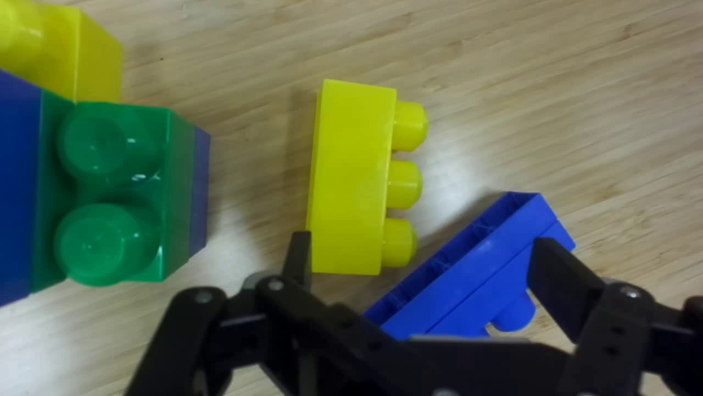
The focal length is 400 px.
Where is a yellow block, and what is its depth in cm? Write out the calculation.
Position in the image: (352, 181)
Endpoints: (357, 274), (374, 85)
Size in the image = √((374 - 357)² + (274 - 85)²) = 190 px
True size ≈ 9.0 cm
Depth = focal length × true size / size in the image = 400 × 9.0 / 190 = 18.9 cm
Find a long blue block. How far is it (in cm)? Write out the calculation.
Position in the image: (467, 269)
Endpoints: (444, 245), (515, 330)
Size in the image = √((515 - 444)² + (330 - 245)²) = 111 px
True size ≈ 5.9 cm
Depth = focal length × true size / size in the image = 400 × 5.9 / 111 = 21.3 cm
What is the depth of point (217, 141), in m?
0.212
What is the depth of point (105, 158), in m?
0.123
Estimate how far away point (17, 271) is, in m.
0.112
